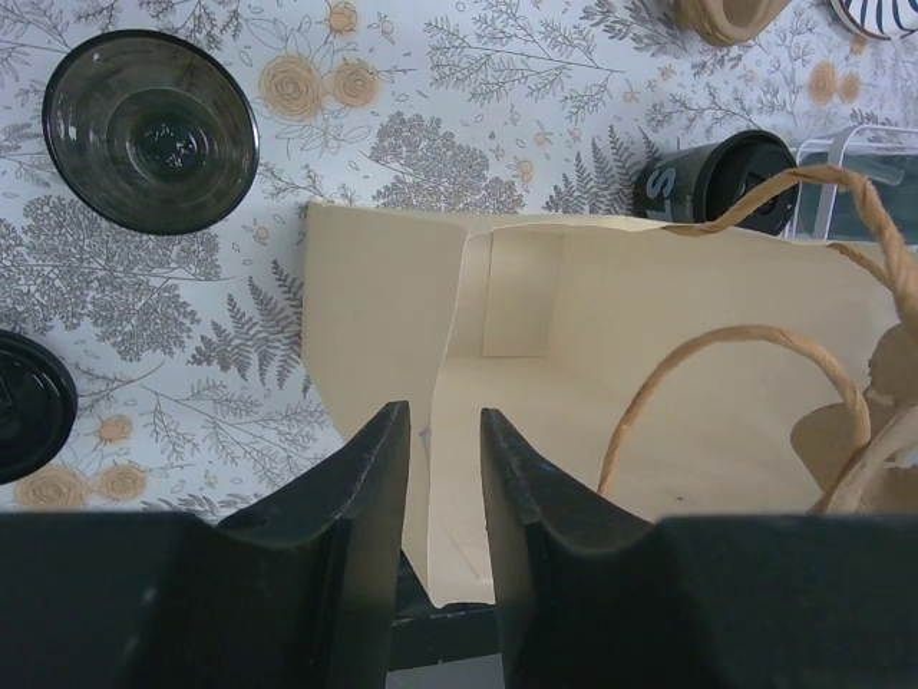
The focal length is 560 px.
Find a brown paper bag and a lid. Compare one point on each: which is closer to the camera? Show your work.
Brown paper bag: pixel (540, 319), depth ≈ 44.3 cm
Lid: pixel (36, 383), depth ≈ 32.0 cm
Compare the depths: 32.0 < 44.3
Closer to the camera: lid
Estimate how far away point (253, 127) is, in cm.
27.1
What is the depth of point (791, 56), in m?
0.51
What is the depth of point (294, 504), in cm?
8.0
